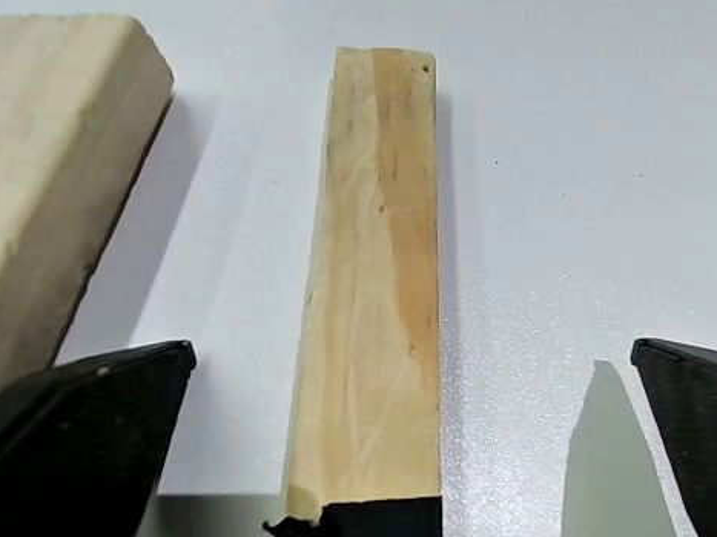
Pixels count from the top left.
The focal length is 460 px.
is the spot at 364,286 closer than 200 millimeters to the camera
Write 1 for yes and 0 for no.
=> 1
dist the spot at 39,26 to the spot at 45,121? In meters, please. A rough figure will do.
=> 0.03 meters
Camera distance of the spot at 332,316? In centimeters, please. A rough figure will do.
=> 9 centimeters
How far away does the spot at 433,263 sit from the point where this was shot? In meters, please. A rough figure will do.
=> 0.09 meters
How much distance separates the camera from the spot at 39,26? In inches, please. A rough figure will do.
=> 5 inches
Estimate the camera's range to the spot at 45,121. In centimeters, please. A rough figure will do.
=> 11 centimeters
